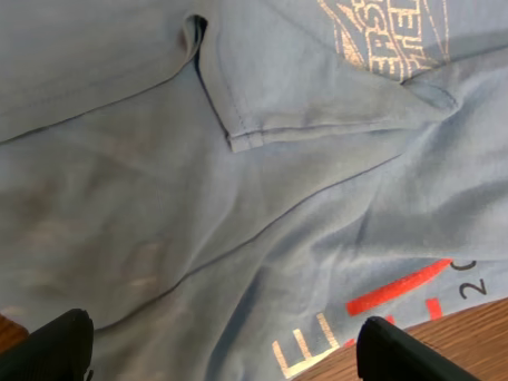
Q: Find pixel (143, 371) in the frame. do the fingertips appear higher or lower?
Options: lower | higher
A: higher
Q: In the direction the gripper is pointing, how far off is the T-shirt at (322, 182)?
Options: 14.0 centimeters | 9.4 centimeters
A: 9.4 centimeters
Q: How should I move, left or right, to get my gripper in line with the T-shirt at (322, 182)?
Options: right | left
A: right
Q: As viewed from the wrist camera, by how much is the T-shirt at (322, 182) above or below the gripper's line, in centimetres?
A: up: 0.2 centimeters
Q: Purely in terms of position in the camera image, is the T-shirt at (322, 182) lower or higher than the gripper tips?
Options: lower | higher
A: higher
